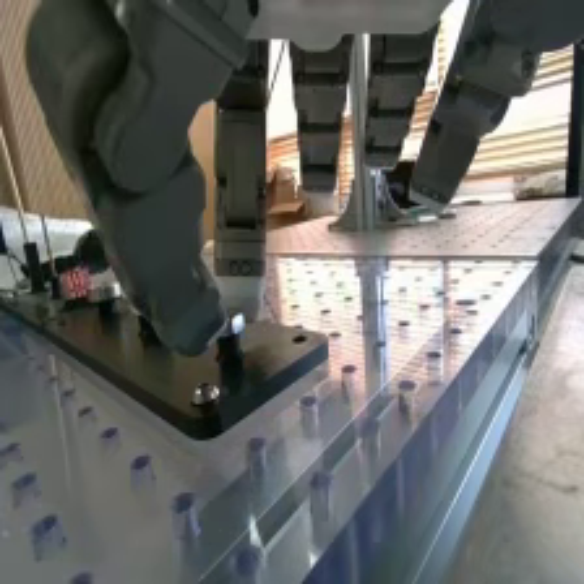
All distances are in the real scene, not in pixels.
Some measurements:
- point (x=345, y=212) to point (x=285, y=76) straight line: 334.4 centimetres
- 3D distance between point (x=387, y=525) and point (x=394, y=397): 3.5 centimetres
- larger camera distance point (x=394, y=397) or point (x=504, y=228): Point (x=504, y=228)
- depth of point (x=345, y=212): 57.4 centimetres
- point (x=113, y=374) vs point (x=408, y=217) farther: Point (x=408, y=217)
